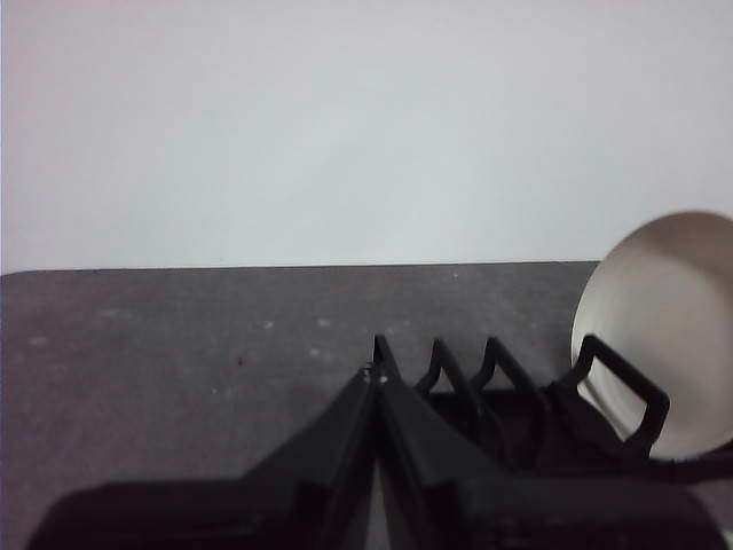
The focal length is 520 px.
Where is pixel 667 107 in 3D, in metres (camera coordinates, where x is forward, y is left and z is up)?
(0.823, -0.459, 0.266)

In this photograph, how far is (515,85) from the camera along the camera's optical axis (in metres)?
0.77

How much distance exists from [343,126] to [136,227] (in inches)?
13.01

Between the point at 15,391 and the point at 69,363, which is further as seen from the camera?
the point at 69,363

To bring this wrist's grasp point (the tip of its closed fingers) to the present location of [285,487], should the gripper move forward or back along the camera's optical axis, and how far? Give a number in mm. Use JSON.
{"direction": "back", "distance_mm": 76}

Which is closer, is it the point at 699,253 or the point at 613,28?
the point at 699,253

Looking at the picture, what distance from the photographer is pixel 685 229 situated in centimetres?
43.0

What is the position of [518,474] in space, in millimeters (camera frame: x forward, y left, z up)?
(376, -103, -144)

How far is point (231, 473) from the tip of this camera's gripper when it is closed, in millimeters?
305

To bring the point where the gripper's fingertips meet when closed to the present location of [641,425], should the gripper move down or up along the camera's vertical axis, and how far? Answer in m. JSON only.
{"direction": "down", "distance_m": 0.086}

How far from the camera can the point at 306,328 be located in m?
0.62

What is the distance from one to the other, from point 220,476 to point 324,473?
347 mm

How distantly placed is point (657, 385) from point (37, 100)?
2.534 ft

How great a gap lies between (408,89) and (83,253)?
523mm

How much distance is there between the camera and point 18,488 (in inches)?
14.33

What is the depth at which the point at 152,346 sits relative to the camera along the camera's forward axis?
559mm

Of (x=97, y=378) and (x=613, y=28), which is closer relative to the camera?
(x=97, y=378)

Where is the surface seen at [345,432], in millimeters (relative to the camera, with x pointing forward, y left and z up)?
(93, 5, -28)

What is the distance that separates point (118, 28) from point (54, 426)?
0.49 m

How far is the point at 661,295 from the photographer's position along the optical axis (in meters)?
0.45

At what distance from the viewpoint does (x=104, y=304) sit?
647 millimetres

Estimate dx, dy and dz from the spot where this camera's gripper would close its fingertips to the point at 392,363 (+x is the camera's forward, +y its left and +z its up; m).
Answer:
(0.287, -0.014, -0.044)

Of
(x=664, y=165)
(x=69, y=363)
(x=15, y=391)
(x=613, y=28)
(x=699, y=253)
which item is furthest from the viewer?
(x=664, y=165)

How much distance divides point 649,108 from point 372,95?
0.44 m

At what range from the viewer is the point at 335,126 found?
0.75 meters

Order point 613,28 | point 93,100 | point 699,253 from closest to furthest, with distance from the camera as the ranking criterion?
point 699,253
point 93,100
point 613,28

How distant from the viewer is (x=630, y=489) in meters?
0.06
